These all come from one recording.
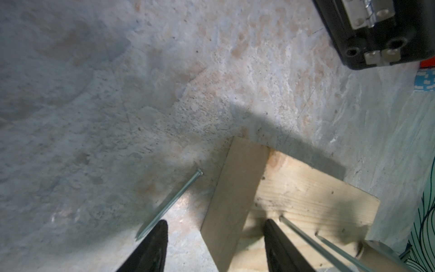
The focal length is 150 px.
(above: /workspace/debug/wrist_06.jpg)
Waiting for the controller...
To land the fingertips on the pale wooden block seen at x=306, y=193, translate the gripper 6 cm to the right, 1 cm up and 1 cm forward.
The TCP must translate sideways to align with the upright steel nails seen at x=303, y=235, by 5 cm to the right.
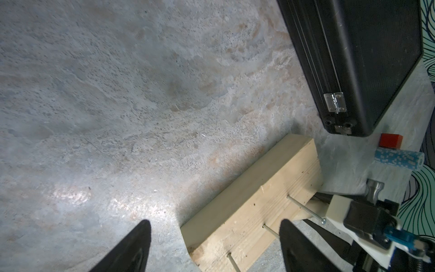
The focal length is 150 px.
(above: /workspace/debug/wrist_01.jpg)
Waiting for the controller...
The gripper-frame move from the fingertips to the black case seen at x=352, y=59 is 17 cm to the right, 9 cm up and 14 cm forward.
